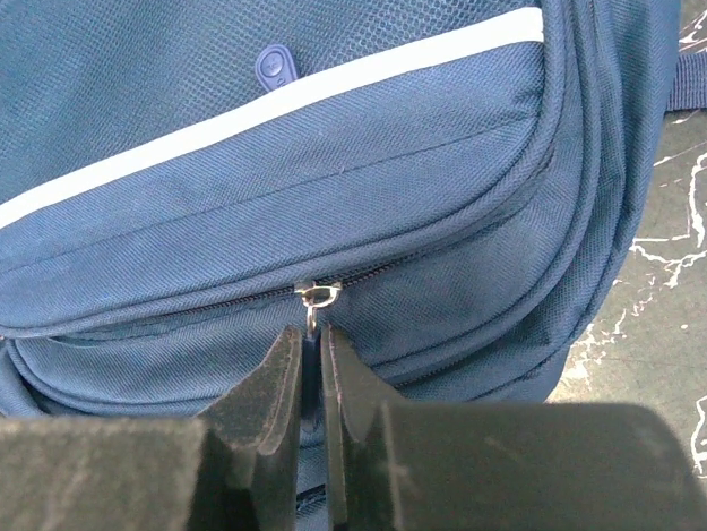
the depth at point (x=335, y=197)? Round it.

Approximately 14 cm.

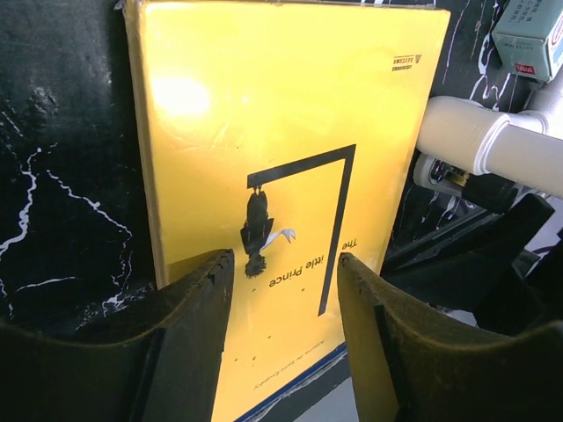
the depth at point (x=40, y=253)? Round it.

Approximately 12 cm.

